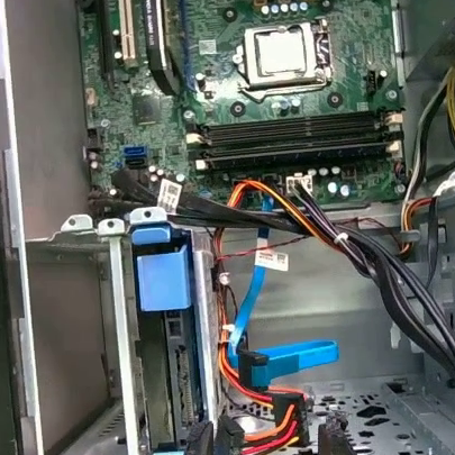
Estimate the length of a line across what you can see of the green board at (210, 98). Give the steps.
Actual span ≈ 24.2 cm
Edge pixels: (87, 98), (401, 98)
Apparent span = 401 - 87 = 314 px
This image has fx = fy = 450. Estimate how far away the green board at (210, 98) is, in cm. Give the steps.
Depth = focal length · actual span / apparent span = 450 · 24.2 / 314 = 34.7 cm
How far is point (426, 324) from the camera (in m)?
0.25
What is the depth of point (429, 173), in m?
0.34
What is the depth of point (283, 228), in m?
0.29
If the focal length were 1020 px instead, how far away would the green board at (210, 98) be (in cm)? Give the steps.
Depth = focal length · actual span / apparent span = 1020 · 24.2 / 314 = 78.6 cm
